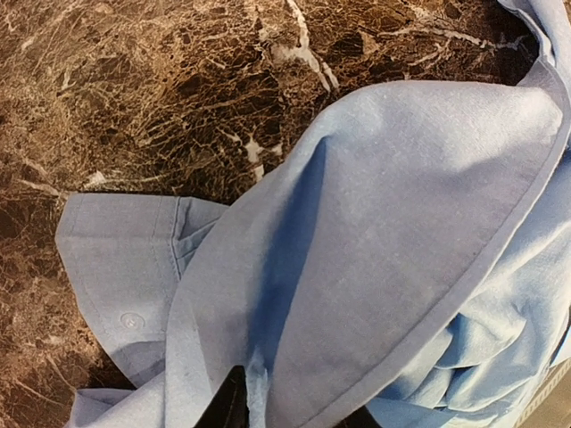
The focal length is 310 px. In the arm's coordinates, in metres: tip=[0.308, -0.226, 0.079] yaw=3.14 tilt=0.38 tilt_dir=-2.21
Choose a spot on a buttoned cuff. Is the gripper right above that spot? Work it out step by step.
Buttoned cuff: at (125, 267)
Where the gripper would land: (270, 342)
Error right in the picture ≈ -0.063 m
Error up in the picture ≈ 0.026 m
Picture right, in the arm's axes = (cos(yaw), sin(yaw)) = (cos(3.14), sin(3.14)) = (-1.000, 0.002)
Picture up, in the arm's axes = (-sin(yaw), cos(yaw)) = (-0.002, -1.000)
Move = error right · picture right + error up · picture up = -0.063 · (-1.000, 0.002) + 0.026 · (-0.002, -1.000) = (0.063, -0.026) m
Target = tip + move = (0.308, -0.226) + (0.063, -0.026) = (0.371, -0.252) m
Distance to move = √(0.063² + (-0.026)²) = 0.068 m
Lined up (within 0.02 m)? 0.068 ≥ 0.02, so no
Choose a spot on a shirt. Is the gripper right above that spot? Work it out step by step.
Shirt: at (401, 223)
Where the gripper would land: (270, 342)
Error right in the picture ≈ 0.036 m
Error up in the picture ≈ 0.050 m
Picture right, in the arm's axes = (cos(yaw), sin(yaw)) = (cos(3.14), sin(3.14)) = (-1.000, 0.002)
Picture up, in the arm's axes = (-sin(yaw), cos(yaw)) = (-0.002, -1.000)
Move = error right · picture right + error up · picture up = 0.036 · (-1.000, 0.002) + 0.050 · (-0.002, -1.000) = (-0.036, -0.050) m
Target = tip + move = (0.308, -0.226) + (-0.036, -0.050) = (0.272, -0.276) m
Distance to move = √((-0.036)² + (-0.050)²) = 0.062 m
Lined up (within 0.02 m)? 0.062 ≥ 0.02, so no
